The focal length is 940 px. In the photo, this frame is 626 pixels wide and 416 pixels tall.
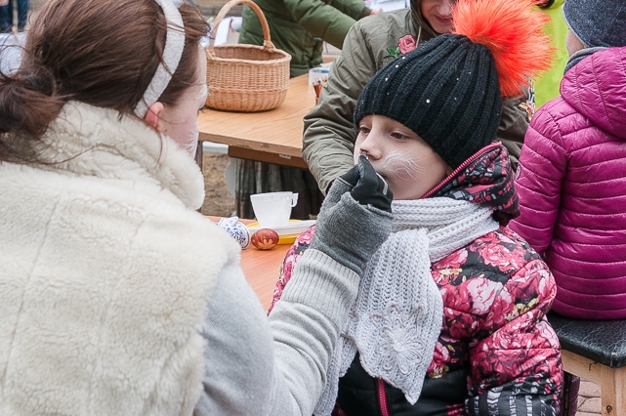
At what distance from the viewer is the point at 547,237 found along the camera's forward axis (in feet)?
8.88

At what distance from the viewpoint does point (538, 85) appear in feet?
15.8

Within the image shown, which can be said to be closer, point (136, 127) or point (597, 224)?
point (136, 127)

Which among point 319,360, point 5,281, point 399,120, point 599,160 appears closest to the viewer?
point 5,281

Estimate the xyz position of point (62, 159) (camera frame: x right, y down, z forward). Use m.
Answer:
(-0.36, -0.07, 1.40)

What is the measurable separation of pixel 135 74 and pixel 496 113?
0.89 meters

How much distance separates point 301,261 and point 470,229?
42 cm

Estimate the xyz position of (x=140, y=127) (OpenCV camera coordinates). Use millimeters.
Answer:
(-260, -122, 1444)

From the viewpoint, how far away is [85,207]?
135 centimetres

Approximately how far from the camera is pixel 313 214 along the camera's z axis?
4.61 meters

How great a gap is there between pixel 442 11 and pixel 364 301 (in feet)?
4.69

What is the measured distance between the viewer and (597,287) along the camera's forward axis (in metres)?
2.63

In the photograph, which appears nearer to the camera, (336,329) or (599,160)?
(336,329)

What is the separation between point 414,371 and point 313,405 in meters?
0.29

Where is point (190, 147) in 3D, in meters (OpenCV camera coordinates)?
(-0.22, -0.11, 1.71)

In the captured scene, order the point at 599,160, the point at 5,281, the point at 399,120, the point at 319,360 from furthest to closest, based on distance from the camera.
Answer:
the point at 599,160 > the point at 399,120 > the point at 319,360 > the point at 5,281

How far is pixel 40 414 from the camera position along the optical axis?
1.31 meters

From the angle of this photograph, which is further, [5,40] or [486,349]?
[486,349]

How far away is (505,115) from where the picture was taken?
9.89 feet

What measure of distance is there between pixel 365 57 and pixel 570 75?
0.77 meters

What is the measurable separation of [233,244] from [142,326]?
21 cm

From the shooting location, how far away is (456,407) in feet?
6.26

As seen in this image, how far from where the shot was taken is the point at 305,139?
3.22 metres
